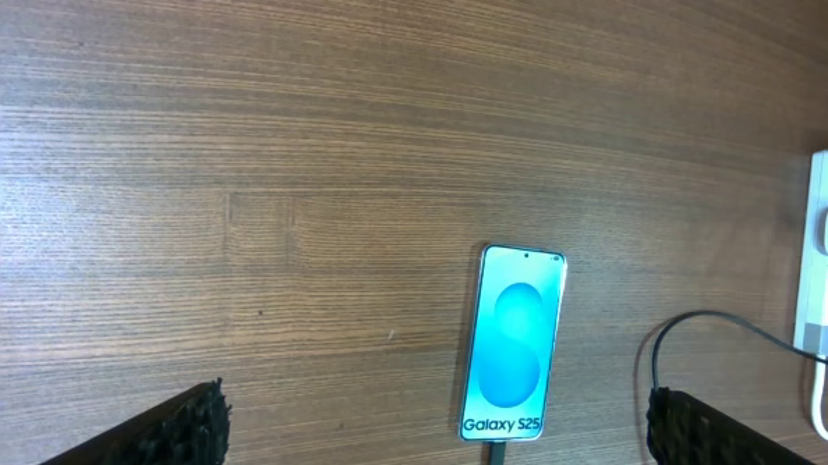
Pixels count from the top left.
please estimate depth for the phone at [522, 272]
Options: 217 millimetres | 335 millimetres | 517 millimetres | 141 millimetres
335 millimetres

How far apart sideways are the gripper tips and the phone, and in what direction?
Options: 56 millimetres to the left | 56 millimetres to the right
56 millimetres to the right

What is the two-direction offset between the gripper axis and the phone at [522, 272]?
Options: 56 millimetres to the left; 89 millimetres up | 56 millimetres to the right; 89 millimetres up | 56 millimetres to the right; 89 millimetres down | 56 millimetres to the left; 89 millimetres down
56 millimetres to the right; 89 millimetres down

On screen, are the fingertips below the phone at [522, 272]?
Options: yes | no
yes

